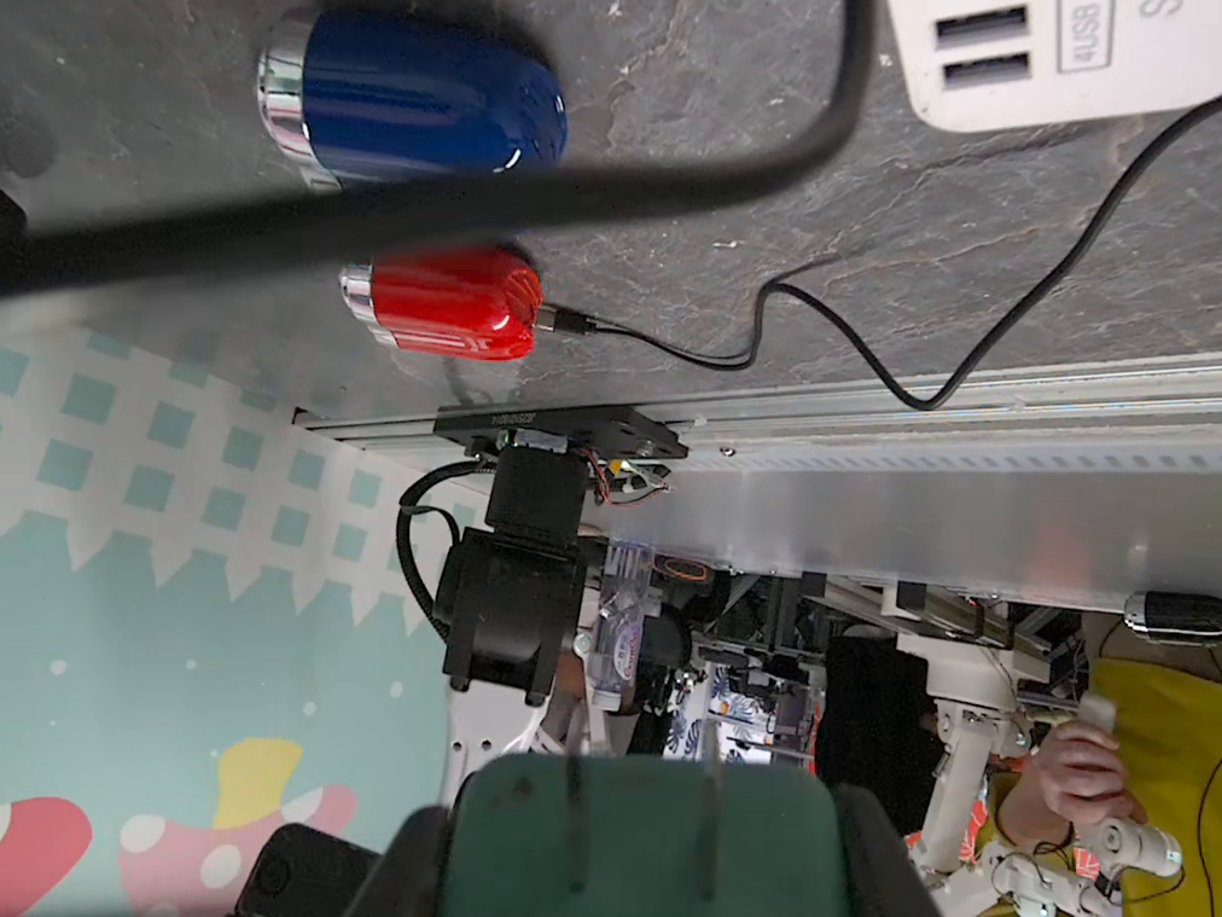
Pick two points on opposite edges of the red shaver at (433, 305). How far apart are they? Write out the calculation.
Actual size: about 7.2 cm
Edges: (347, 305), (542, 305)
Size in the image = 542 - 347 = 195 px
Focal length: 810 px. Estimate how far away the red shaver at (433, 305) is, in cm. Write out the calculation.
Depth = focal length * actual size / size in the image = 810 * 7.2 / 195 = 29.9 cm
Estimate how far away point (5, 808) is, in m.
0.590
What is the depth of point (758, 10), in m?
0.171
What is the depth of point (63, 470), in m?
0.622
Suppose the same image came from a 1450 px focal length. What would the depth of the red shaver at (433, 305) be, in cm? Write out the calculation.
Depth = focal length * actual size / size in the image = 1450 * 7.2 / 195 = 53.5 cm
